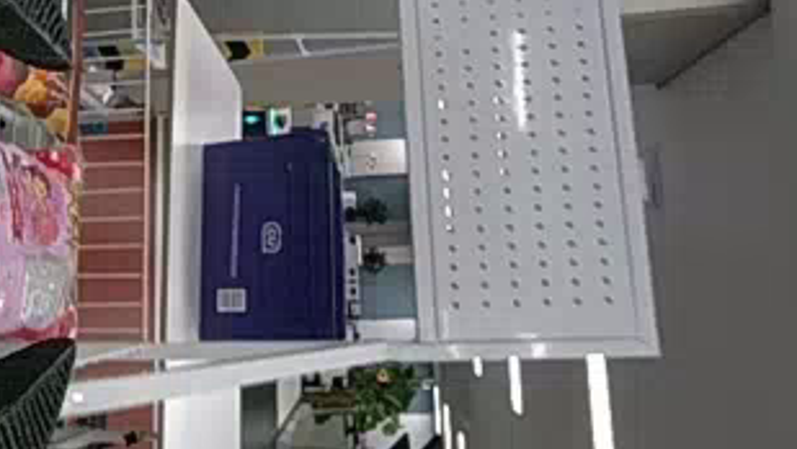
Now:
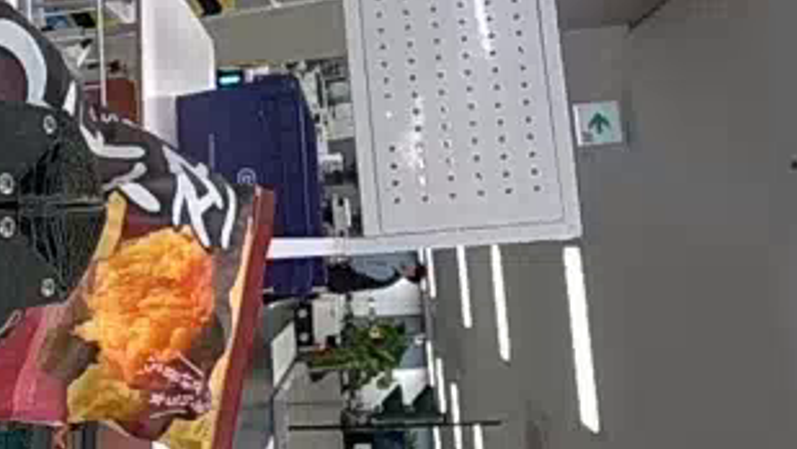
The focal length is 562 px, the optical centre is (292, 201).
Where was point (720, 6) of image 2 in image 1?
[754, 72]
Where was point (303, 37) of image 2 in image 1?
[328, 85]
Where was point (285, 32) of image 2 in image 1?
[311, 79]
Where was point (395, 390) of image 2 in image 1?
[402, 438]
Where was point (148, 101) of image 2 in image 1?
[176, 148]
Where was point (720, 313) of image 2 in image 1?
[753, 387]
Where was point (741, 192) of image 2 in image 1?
[776, 262]
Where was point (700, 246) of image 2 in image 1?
[730, 314]
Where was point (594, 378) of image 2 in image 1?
[613, 442]
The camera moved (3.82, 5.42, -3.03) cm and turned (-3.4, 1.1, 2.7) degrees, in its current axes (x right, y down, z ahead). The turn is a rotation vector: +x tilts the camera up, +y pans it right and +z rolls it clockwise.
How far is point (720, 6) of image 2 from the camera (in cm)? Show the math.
Same point in image 1: (754, 72)
Lens distortion: small
Corrected for the turn = (754, 72) rotated by (3.4, -1.1, -2.7) degrees = (736, 17)
Shift in x = 736 - 720 = 16 px
Pixels from centre = 736 - 292 = 444 px
Depth = (focal length × move right - pixels from centre × move ahead) / shift = (562 × 3.82 - 444 × (-3.03)) / 16 = (2146.84 - (-1345.32)) / 16 = 3492.16 / 16 = 218.3 cm
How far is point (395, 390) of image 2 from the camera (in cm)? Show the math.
Same point in image 1: (402, 438)
Lens distortion: small
Corrected for the turn = (402, 438) rotated by (3.4, -1.1, -2.7) degrees = (398, 394)
Shift in y = 394 - 390 = 4 px, too small to triangulate
Depth ≈ 787.7 cm
